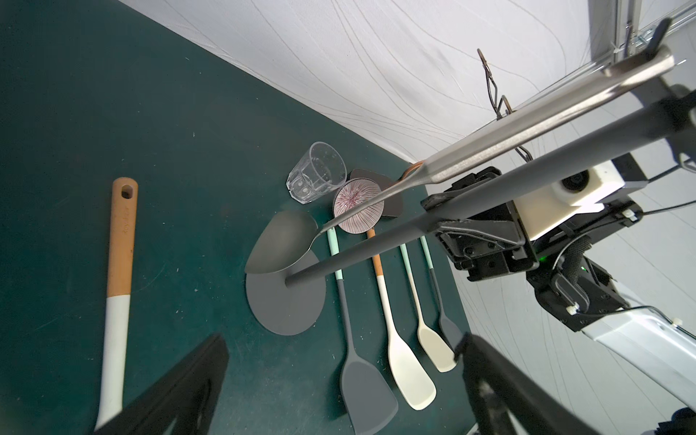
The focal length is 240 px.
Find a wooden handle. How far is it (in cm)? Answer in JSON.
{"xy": [124, 189], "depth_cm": 27.7}
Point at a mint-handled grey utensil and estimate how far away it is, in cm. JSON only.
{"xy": [371, 402], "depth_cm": 37.4}
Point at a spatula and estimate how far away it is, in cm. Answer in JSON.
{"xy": [414, 382], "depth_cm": 44.4}
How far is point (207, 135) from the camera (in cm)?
38.3
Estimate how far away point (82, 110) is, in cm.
28.4
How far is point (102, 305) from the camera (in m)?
0.238
